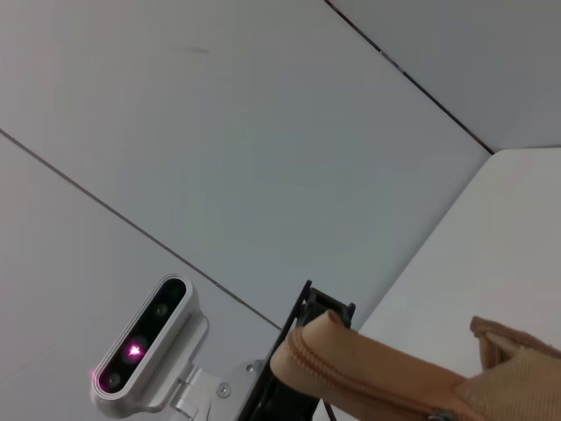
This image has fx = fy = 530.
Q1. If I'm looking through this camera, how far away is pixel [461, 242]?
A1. 69.6 cm

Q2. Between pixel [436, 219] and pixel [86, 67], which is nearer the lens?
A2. Pixel [86, 67]

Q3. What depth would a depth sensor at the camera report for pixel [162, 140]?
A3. 70.2 cm

